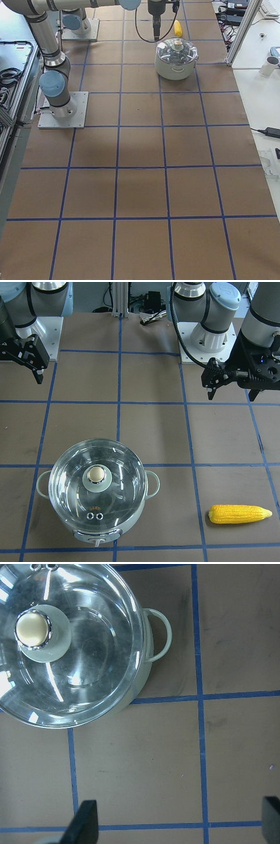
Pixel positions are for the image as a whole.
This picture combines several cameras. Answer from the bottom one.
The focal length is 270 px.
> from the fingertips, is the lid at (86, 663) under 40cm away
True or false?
True.
